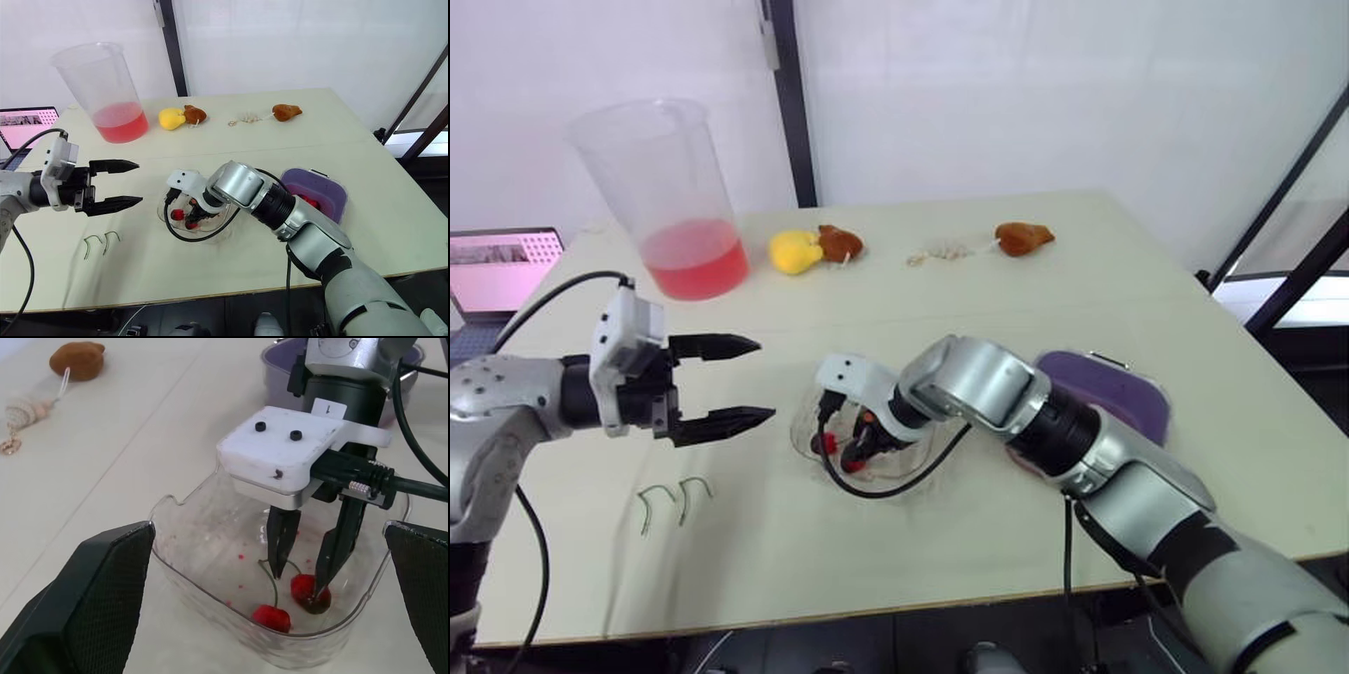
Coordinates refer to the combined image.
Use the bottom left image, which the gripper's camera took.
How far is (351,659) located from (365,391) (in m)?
0.170

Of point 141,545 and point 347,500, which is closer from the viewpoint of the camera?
point 141,545

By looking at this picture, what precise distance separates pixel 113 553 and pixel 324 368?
154 mm

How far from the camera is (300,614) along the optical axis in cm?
24.3

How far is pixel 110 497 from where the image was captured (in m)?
0.355

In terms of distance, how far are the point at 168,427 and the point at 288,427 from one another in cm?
30.3

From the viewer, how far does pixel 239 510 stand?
0.317 m

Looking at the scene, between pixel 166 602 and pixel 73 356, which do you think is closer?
pixel 166 602

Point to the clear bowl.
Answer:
[178,551]

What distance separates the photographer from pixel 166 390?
497 millimetres

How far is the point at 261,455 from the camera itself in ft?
0.464

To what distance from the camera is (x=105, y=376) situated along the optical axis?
0.556 meters

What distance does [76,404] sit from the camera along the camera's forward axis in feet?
1.643

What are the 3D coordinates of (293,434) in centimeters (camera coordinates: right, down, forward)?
(3.1, -3.1, 14.6)

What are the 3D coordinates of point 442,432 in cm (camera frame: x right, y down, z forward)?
(25.3, -8.5, 37.6)

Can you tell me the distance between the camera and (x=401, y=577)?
9.0cm

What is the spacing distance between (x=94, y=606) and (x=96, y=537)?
0.021m

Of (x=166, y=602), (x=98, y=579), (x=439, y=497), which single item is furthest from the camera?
(x=166, y=602)
